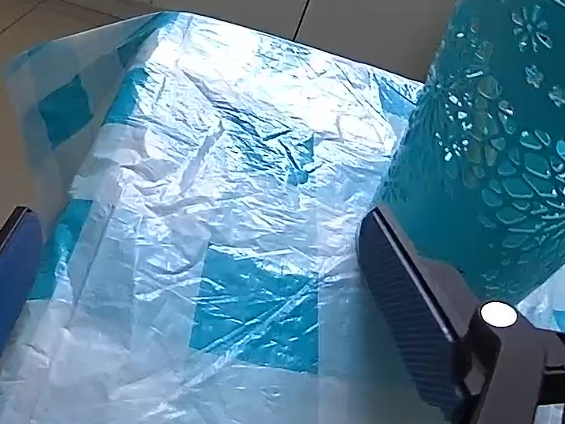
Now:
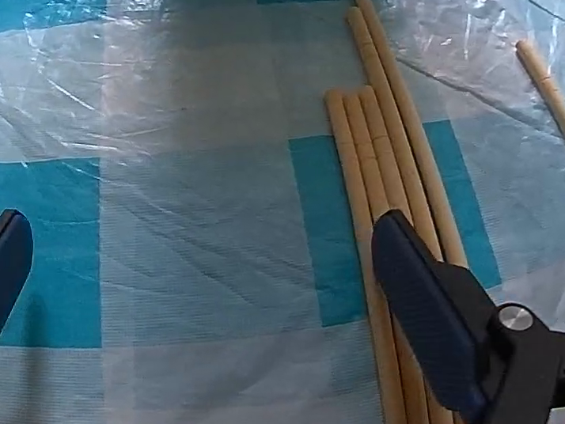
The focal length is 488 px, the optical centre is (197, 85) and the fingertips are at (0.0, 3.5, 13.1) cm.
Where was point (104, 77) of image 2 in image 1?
out of view
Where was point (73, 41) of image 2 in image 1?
[289, 389]
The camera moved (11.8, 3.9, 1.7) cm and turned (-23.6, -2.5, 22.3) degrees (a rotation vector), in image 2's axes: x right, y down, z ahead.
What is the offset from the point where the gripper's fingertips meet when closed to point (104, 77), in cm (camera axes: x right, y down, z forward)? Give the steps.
Match in image 1: out of view, so can't triangulate
Depth by eye ≈ 16.0 cm
Right of the camera = (x − centre x) × depth ÷ focal length = (104 − 197) × 16.0 ÷ 488 = -3.0 cm
Down from the camera = (y − centre y) × depth ÷ focal length = (77 − 85) × 16.0 ÷ 488 = -0.3 cm
From the fingertips = (right, down, depth) − fingertips = (-3.0, -0.3, 16.0) − (0.0, 3.5, 13.1) = (-3.0, -3.8, 2.9) cm
Between the fingers? no
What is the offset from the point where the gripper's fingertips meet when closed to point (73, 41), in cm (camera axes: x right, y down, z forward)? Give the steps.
Match in image 1: (289, 389)
Lens distortion: too large to triangulate
Depth by eye ≈ 17.0 cm
Right of the camera ≈ -4.5 cm
Down from the camera ≈ -1.6 cm
From the fingertips = (right, down, depth) − fingertips = (-4.5, -1.6, 17.0) − (0.0, 3.5, 13.1) = (-4.5, -5.1, 3.9) cm
Between the fingers? no
